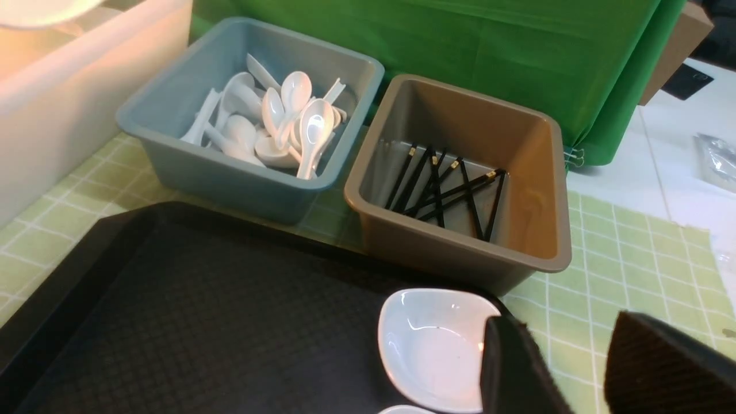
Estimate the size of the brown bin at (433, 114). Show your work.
Real size ≈ 22.9 cm
Edges: (359, 152), (568, 219)
Apparent size = √((568 − 359)² + (219 − 152)²) = 219 px
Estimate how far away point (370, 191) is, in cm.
60.2
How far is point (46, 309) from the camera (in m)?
0.419
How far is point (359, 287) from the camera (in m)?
0.533
